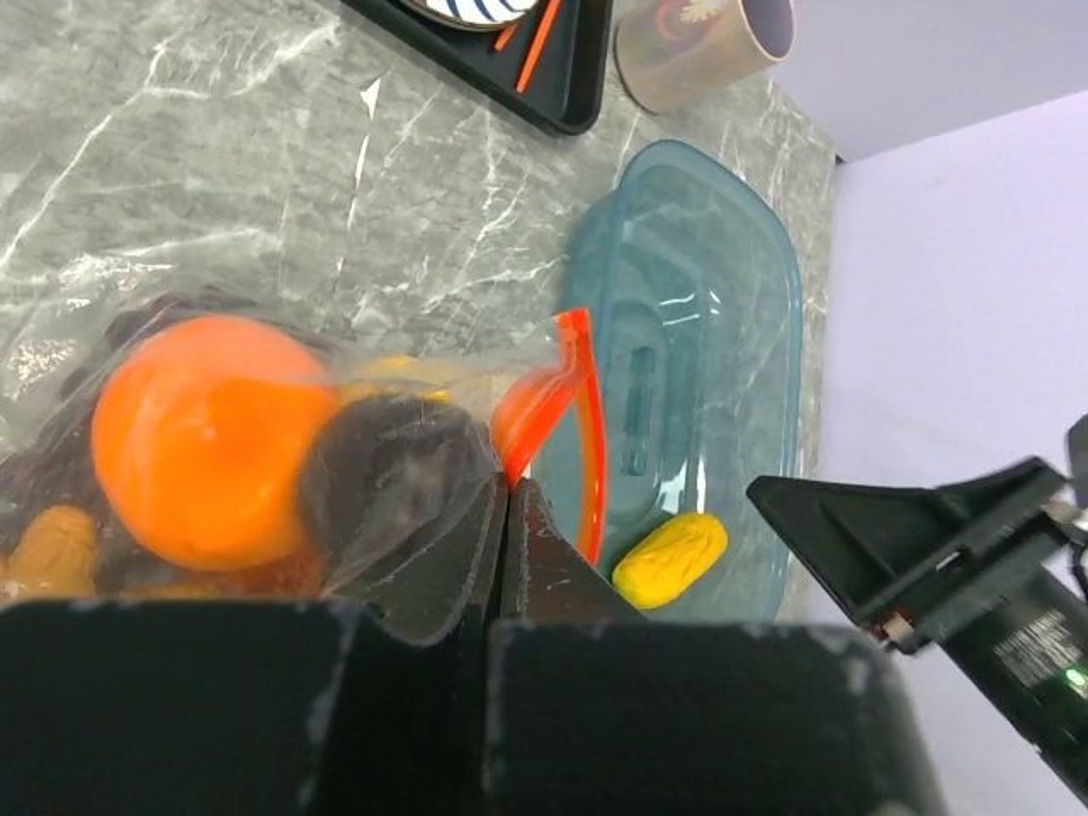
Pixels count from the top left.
How wide is the orange at (209, 417) from the gripper's point of view? Answer: 7.1 centimeters, roughly.
What depth would a depth sensor at the camera report for the orange at (209, 417)? Answer: 22.1 centimeters from the camera.
